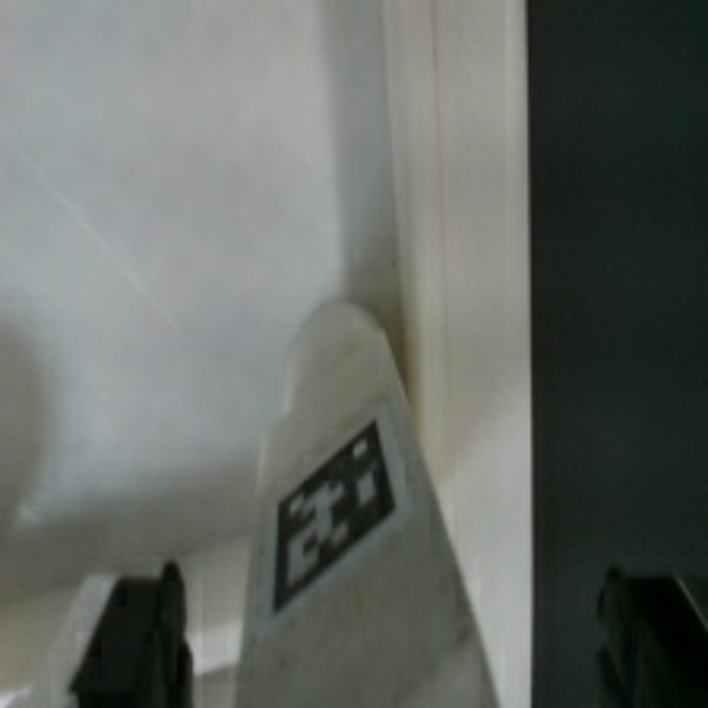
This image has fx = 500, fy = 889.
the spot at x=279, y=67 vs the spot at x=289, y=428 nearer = spot at x=289, y=428
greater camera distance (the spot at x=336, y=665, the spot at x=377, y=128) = spot at x=377, y=128
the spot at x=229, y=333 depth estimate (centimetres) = 13.9
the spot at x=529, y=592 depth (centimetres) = 13.2
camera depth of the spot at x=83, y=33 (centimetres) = 12.2
